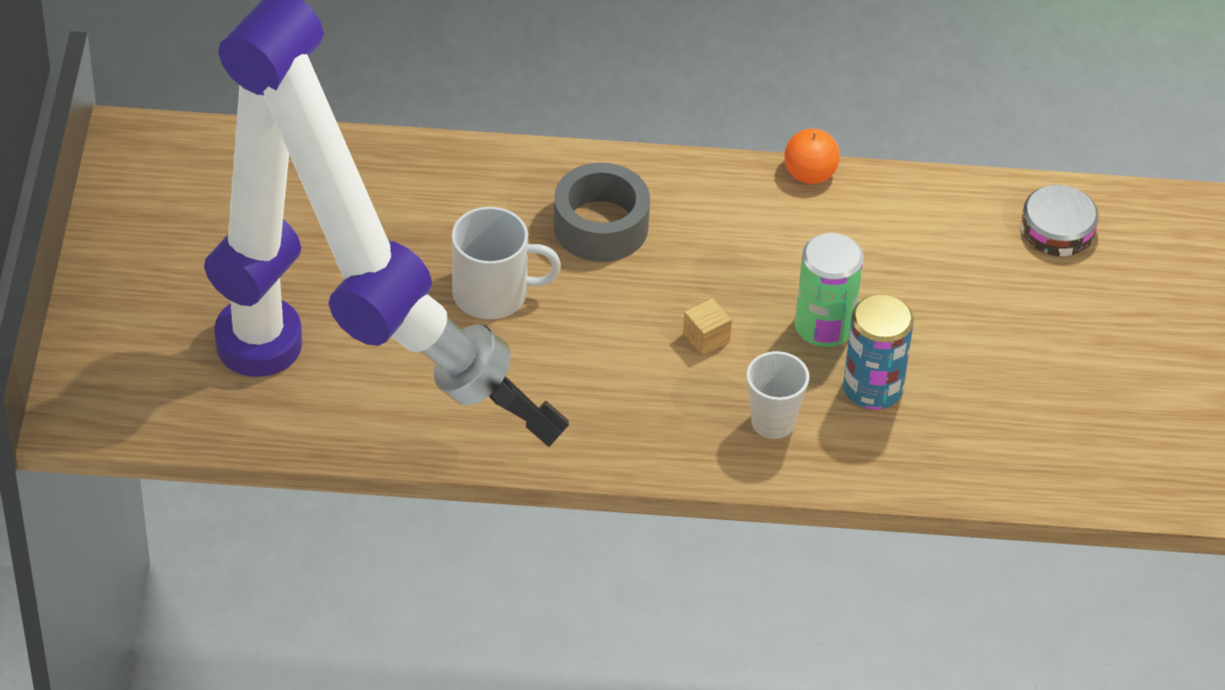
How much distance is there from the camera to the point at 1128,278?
391.6cm

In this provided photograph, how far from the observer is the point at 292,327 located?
149.11 inches

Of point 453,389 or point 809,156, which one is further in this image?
point 809,156

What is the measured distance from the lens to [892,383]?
3749 mm

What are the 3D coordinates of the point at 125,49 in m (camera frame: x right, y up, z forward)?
(-0.747, 0.453, 5.363)

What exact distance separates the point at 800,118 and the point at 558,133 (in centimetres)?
36.9

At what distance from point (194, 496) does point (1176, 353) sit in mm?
1549

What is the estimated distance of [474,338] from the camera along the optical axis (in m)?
3.536

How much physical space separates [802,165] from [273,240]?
0.653 meters

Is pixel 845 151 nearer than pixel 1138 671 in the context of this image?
No

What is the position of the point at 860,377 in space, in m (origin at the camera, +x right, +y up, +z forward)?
(0.266, -0.035, 3.746)

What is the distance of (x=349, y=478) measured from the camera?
3703 mm

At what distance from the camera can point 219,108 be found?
5.290 metres

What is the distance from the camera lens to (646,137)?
17.316 feet

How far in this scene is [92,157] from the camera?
13.082ft

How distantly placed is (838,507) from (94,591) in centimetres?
106.2

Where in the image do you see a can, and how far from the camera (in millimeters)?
[1059, 220], 3923 millimeters

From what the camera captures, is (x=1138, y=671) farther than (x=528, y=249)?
Yes
